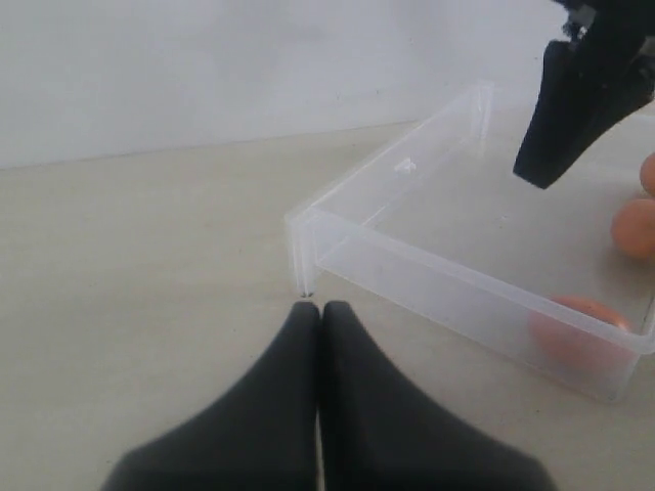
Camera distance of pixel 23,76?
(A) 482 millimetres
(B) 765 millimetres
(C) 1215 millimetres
(A) 482 millimetres
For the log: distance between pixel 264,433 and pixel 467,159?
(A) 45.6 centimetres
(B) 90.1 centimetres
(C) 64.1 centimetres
(A) 45.6 centimetres
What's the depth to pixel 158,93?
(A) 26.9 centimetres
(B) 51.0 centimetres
(B) 51.0 centimetres
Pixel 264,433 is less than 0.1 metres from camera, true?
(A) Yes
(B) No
(A) Yes
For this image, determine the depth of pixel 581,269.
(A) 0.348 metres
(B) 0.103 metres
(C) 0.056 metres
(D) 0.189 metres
(A) 0.348 metres
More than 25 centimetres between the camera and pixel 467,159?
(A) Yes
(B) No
(A) Yes
